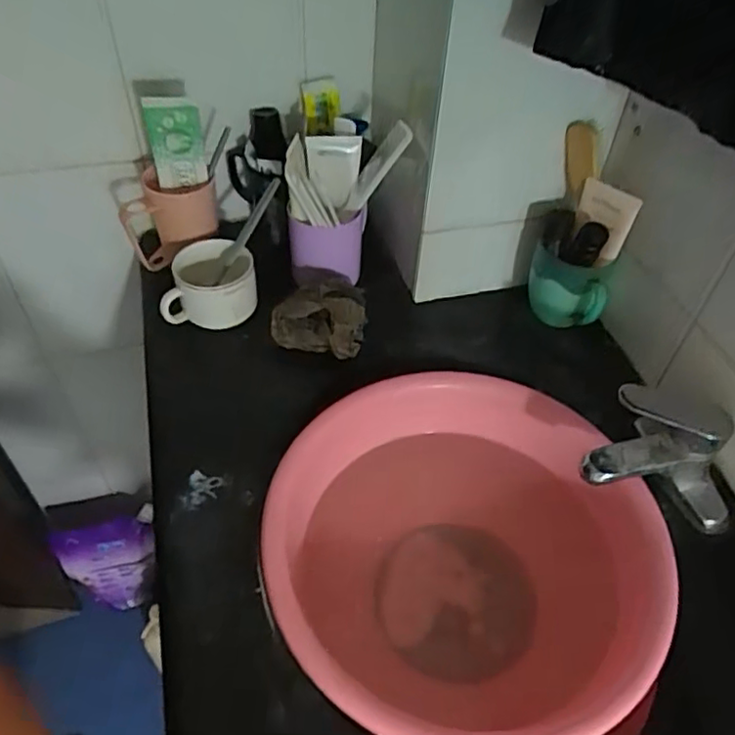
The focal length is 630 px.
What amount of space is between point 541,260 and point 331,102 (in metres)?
0.317

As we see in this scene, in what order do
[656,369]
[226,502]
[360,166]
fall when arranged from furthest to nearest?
1. [360,166]
2. [656,369]
3. [226,502]

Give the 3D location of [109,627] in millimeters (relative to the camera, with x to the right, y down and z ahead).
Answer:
(-490, 495, 1192)

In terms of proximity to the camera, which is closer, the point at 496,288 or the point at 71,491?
the point at 496,288

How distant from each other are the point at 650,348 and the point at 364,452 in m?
0.312

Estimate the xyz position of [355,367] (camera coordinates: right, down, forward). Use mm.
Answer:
(-13, -1, 689)

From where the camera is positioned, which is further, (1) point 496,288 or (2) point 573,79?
(1) point 496,288

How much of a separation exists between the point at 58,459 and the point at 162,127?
73.7 cm

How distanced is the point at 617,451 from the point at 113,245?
663 millimetres

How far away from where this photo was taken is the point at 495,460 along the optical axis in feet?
2.176

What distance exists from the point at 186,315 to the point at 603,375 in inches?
17.84

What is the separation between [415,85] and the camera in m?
0.871

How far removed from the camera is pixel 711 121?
0.475 metres

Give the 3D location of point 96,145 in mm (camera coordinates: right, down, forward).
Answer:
(-323, -265, 746)

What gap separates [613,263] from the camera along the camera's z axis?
2.192 feet

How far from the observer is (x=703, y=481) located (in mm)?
565

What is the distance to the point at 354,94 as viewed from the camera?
2.712 ft

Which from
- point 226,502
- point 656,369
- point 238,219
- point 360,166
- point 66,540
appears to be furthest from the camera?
point 66,540

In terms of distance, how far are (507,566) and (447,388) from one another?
0.186 m

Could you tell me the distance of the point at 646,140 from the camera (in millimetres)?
611

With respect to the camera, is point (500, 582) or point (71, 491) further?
point (71, 491)

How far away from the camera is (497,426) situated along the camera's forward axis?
664 millimetres

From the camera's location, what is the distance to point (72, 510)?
3.962 feet
